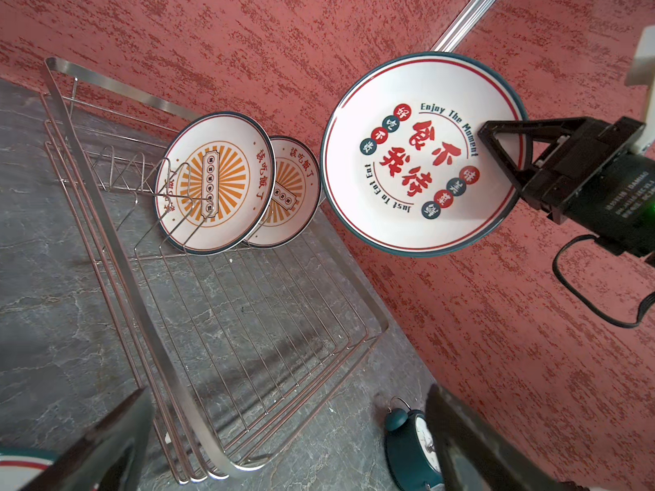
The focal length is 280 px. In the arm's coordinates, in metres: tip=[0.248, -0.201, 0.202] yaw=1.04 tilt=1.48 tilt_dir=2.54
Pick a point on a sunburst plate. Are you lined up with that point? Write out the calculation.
Sunburst plate: at (213, 182)
Where the gripper would land if lowered vertically: below the image
Offset right in the image: about -0.050 m
Offset up in the image: about 0.298 m
Image right, in the arm's axes = (cos(yaw), sin(yaw)) = (cos(1.04), sin(1.04)) = (0.506, 0.862)
Image up, in the arm's axes = (-sin(yaw), cos(yaw)) = (-0.862, 0.506)
Move = offset right * image right + offset up * image up = -0.050 * (0.506, 0.862) + 0.298 * (-0.862, 0.506) = (-0.282, 0.108) m
Goal = tip + move = (0.248, -0.201) + (-0.282, 0.108) = (-0.034, -0.093) m
Length of the move = sqrt((-0.282)^2 + 0.108^2) = 0.302 m
Lined up (within 0.02 m)? 0.302 >= 0.02, so no
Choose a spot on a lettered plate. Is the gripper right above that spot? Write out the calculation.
Lettered plate: at (409, 170)
Where the gripper would land if lowered vertically: below the image
Offset right in the image: about 0.111 m
Offset up in the image: about 0.238 m
Image right, in the arm's axes = (cos(yaw), sin(yaw)) = (cos(1.04), sin(1.04)) = (0.506, 0.862)
Image up, in the arm's axes = (-sin(yaw), cos(yaw)) = (-0.862, 0.506)
Move = offset right * image right + offset up * image up = 0.111 * (0.506, 0.862) + 0.238 * (-0.862, 0.506) = (-0.149, 0.216) m
Goal = tip + move = (0.248, -0.201) + (-0.149, 0.216) = (0.099, 0.015) m
Length of the move = sqrt((-0.149)^2 + 0.216^2) = 0.262 m
Lined up (within 0.02 m)? 0.262 >= 0.02, so no
